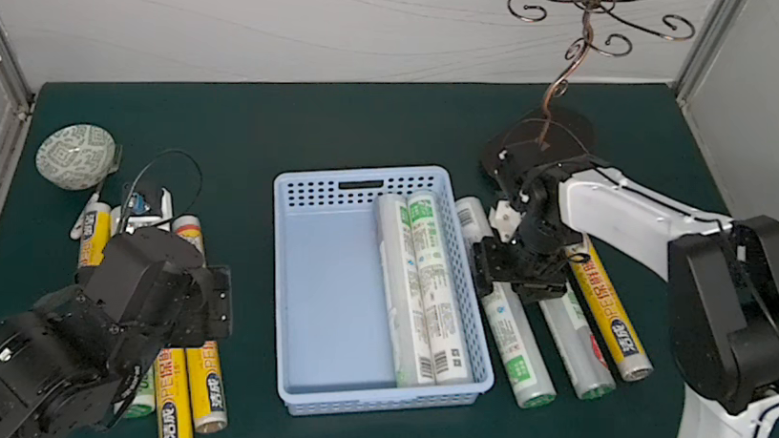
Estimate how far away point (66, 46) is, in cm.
117.2
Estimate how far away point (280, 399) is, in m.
0.805
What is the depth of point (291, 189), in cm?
102.4
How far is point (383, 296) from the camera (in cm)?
95.1
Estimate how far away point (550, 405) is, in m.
0.871
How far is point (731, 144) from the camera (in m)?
1.165
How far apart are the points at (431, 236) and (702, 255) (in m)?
0.476
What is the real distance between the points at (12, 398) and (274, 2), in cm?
81.3
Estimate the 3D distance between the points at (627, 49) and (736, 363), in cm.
41.4
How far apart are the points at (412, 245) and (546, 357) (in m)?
0.229
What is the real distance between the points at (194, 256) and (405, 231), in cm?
52.1
